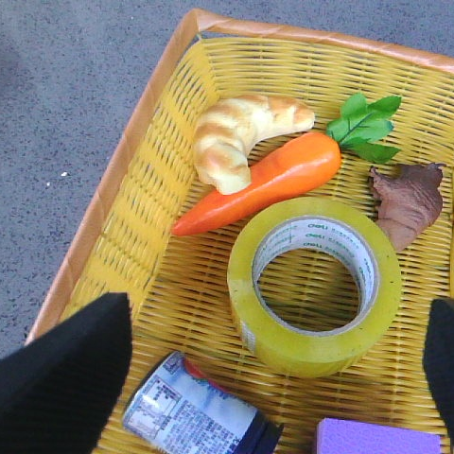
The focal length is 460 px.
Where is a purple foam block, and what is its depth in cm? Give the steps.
Location: (339, 435)
Edges: (316, 436), (437, 436)
Span in pixels = 437 − 316 = 121 px
True span ≈ 6.3 cm
Distance = focal length × true span ÷ span in pixels = 460 × 6.3 ÷ 121 = 24.0 cm
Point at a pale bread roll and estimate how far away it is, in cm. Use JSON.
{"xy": [236, 123], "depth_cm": 34.8}
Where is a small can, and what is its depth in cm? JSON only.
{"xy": [180, 410], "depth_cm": 24.8}
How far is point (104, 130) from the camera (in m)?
0.400
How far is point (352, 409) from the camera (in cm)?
30.3
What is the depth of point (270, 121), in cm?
36.9
